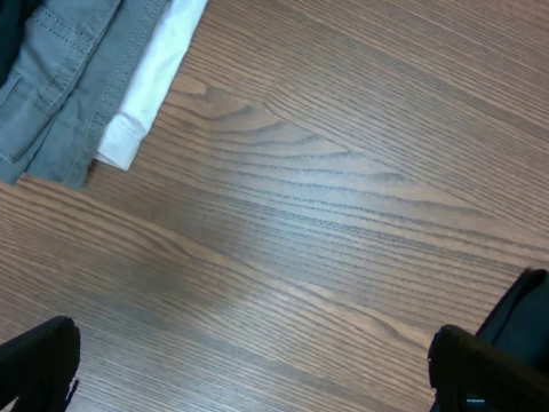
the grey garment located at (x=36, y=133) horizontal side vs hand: Left.
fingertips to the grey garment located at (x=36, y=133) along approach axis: 16.5 cm.
